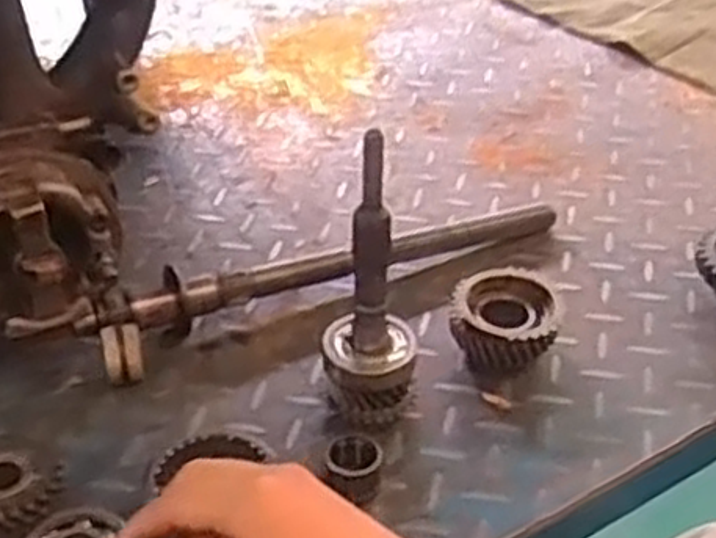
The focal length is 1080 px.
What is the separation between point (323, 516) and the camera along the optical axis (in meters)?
0.42

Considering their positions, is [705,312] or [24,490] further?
[705,312]

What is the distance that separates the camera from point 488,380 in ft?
2.09

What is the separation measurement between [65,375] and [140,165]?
0.734 ft

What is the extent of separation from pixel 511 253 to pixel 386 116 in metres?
0.20

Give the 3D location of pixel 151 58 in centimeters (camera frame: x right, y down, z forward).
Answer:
(-17.6, -17.8, 94.3)

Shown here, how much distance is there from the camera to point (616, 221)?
77.1 centimetres

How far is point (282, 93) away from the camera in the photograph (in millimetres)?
904

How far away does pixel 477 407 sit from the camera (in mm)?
625

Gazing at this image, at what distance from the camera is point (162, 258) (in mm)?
740

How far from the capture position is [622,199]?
791 mm

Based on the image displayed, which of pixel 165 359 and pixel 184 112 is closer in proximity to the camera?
pixel 165 359

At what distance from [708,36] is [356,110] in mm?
338

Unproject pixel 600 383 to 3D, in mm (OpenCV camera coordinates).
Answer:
(146, 68, 638)

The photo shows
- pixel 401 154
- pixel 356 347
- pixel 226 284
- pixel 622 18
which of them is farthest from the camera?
pixel 622 18

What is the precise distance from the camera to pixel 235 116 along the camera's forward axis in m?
0.87

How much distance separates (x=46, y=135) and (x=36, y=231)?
0.06m

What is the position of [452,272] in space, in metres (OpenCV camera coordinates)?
(0.064, 0.002, 0.736)

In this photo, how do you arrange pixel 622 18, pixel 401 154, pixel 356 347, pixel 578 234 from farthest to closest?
pixel 622 18
pixel 401 154
pixel 578 234
pixel 356 347

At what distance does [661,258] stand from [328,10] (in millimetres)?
433

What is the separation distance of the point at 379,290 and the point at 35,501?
201mm

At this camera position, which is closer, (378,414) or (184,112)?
(378,414)

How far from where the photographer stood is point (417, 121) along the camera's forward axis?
2.886 ft
